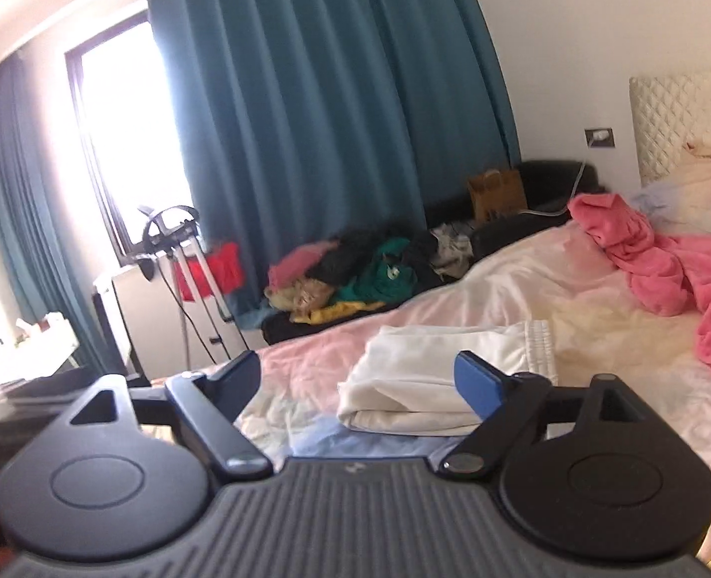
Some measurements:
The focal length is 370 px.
pixel x=149, y=118 distance from pixel x=223, y=90 (m): 0.51
pixel x=258, y=318 distance from pixel x=96, y=411 (m): 1.64
pixel x=518, y=124 distance from pixel x=605, y=36 (m): 0.80
